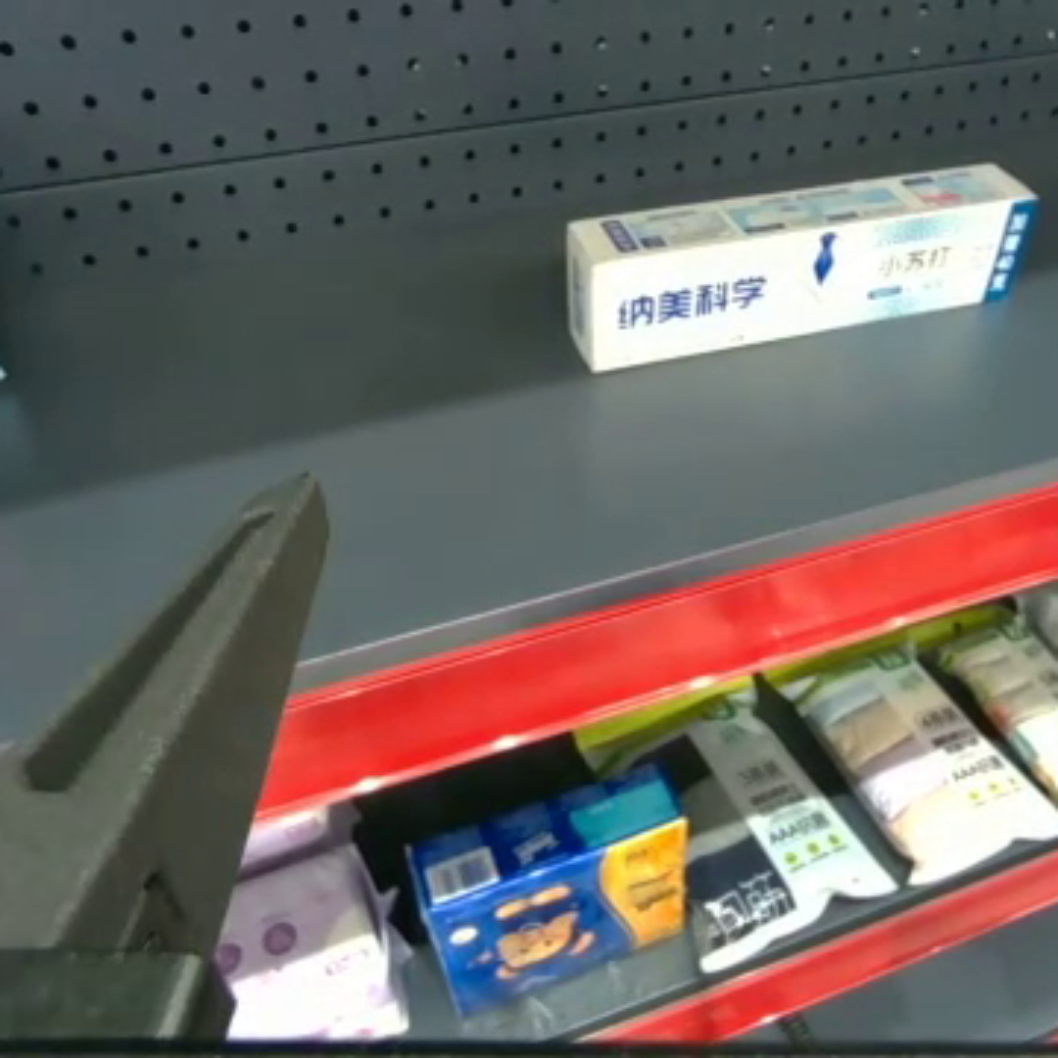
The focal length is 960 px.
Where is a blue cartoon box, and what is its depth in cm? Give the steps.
Location: (551, 886)
Endpoints: (432, 932), (685, 846)
Span in pixels = √((685 - 432)² + (932 - 846)²) = 267 px
Real span ≈ 15.8 cm
Depth = focal length · real span / span in pixels = 960 · 15.8 / 267 = 56.8 cm
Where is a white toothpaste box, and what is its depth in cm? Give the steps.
Location: (733, 274)
Endpoints: (793, 191), (813, 330)
Span in pixels = √((813 - 793)² + (330 - 191)²) = 140 px
Real span ≈ 6.5 cm
Depth = focal length · real span / span in pixels = 960 · 6.5 / 140 = 44.6 cm
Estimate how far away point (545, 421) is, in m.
0.411
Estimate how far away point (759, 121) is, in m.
0.575
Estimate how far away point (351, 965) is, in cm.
57.0
